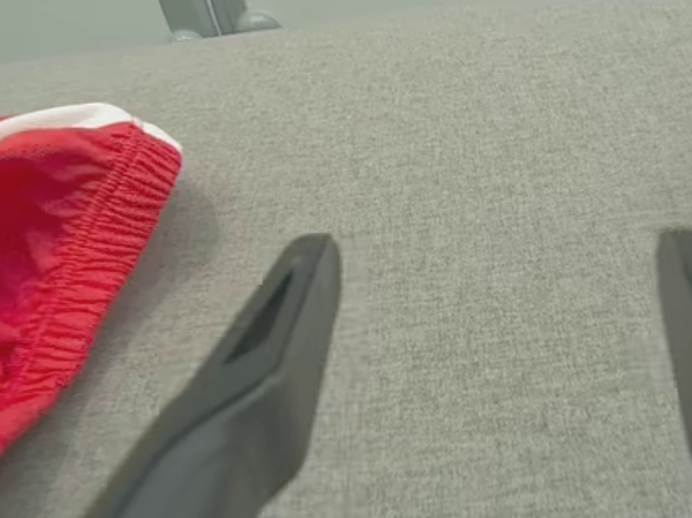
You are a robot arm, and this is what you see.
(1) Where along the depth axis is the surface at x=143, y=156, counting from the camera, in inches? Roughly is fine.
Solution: 10 inches
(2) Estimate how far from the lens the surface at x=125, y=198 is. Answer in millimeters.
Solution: 241 millimeters
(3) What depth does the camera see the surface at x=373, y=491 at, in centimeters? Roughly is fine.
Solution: 19 centimeters
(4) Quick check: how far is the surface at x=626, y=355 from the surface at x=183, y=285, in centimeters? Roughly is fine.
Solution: 13 centimeters
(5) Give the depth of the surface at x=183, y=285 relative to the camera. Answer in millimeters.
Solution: 254 millimeters
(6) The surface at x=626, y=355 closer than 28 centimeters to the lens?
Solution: yes
